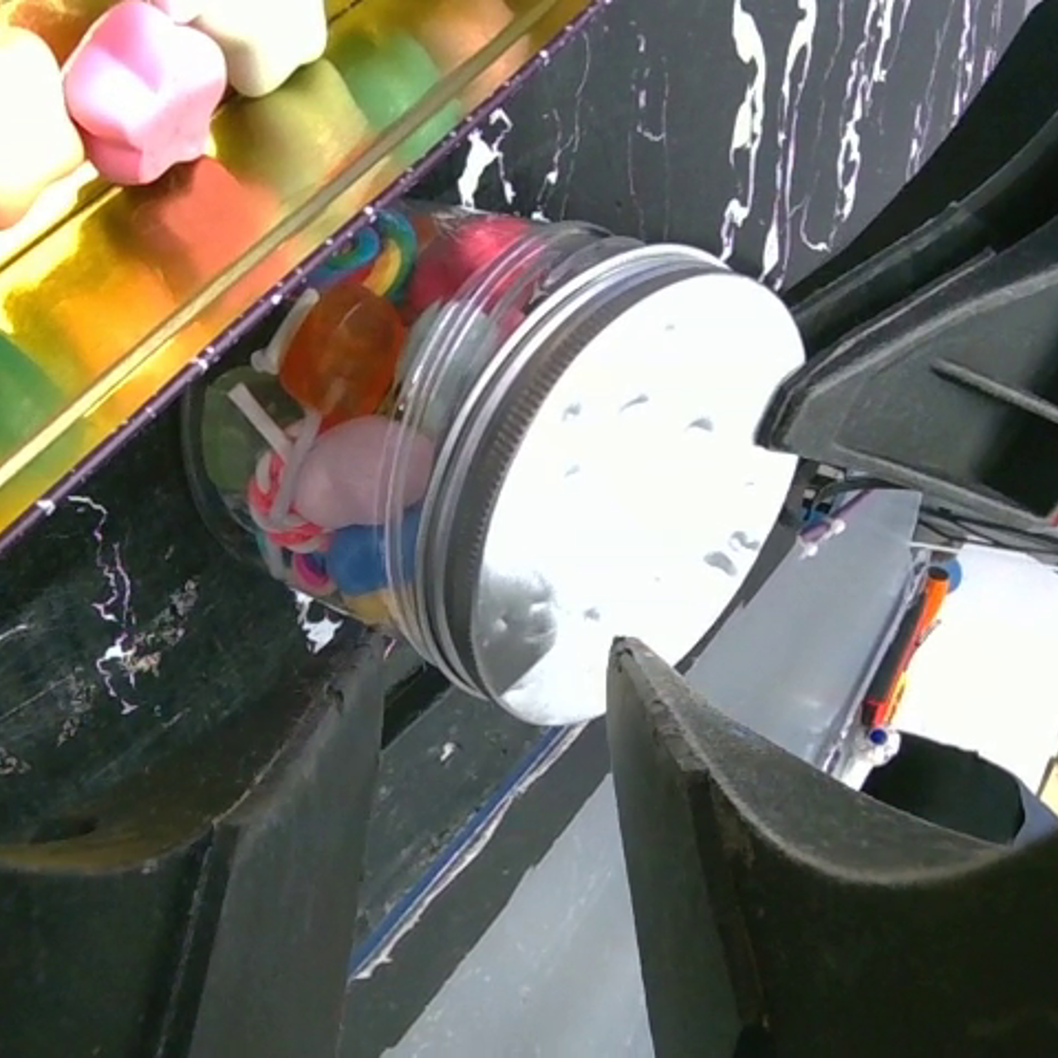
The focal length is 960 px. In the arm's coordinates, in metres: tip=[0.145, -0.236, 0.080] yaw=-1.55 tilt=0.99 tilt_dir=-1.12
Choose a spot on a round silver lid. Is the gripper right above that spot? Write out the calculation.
Round silver lid: at (635, 490)
Spot straight below the gripper: (489, 651)
Offset right in the picture ~ 0.025 m
Offset up in the picture ~ 0.020 m
Picture right, in the arm's axes = (cos(yaw), sin(yaw)) = (cos(-1.55), sin(-1.55)) = (0.021, -1.000)
Picture up, in the arm's axes = (-sin(yaw), cos(yaw)) = (1.000, 0.021)
Move = offset right * picture right + offset up * picture up = 0.025 * (0.021, -1.000) + 0.020 * (1.000, 0.021) = (0.021, -0.025) m
Target = tip + move = (0.145, -0.236) + (0.021, -0.025) = (0.166, -0.261) m
Distance to move = sqrt(0.021**2 + (-0.025)**2) = 0.033 m
Lined up (within 0.02 m)? 0.033 >= 0.02, so no
